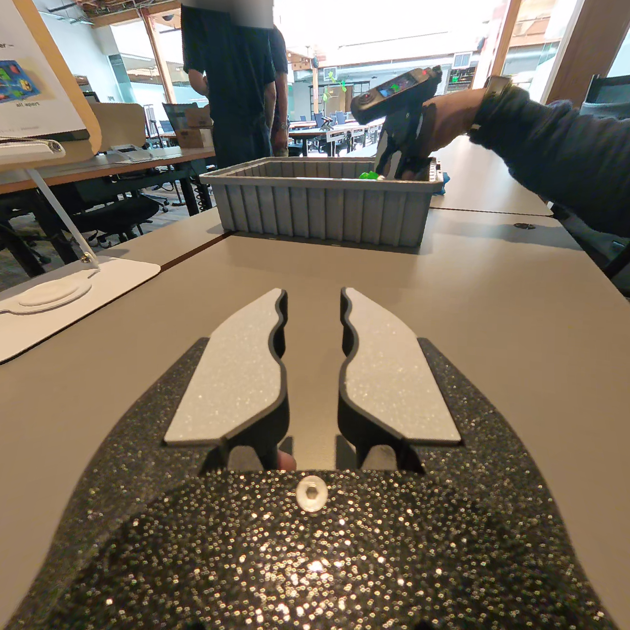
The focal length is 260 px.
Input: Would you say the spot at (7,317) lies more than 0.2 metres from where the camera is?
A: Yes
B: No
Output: A
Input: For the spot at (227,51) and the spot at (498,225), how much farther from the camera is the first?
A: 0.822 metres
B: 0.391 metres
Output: A
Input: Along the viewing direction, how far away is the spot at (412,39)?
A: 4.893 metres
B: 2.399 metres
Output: A
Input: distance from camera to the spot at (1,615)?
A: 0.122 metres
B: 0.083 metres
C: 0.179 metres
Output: A
